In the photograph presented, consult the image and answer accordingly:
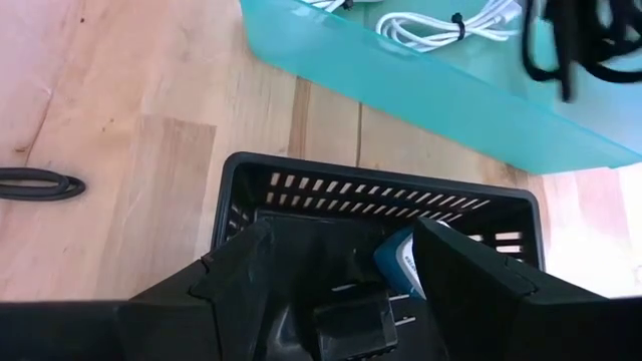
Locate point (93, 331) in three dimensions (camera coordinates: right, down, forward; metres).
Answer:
(-0.024, 0.017, 0.035)

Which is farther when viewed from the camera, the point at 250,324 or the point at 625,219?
the point at 625,219

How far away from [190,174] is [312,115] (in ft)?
0.27

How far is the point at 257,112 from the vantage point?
7.90 inches

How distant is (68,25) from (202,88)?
82 millimetres

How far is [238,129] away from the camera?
0.20 meters

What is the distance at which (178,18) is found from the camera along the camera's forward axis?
0.20m

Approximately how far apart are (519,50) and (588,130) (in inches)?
4.96

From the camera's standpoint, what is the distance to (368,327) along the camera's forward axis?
150 mm

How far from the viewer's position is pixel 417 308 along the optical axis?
19.1 centimetres

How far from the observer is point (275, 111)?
20.3cm

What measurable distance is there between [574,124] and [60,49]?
0.930 feet

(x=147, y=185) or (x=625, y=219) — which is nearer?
(x=147, y=185)

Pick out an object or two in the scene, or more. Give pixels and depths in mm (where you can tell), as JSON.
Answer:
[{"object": "black cube", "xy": [350, 323], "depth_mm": 150}, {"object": "black mesh basket", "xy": [381, 196]}]

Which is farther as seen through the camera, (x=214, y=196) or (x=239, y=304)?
(x=214, y=196)

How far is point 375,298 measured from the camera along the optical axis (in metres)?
0.15

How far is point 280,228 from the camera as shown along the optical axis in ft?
0.59

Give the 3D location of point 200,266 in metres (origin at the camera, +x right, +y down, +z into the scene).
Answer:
(-0.026, 0.019, 0.071)
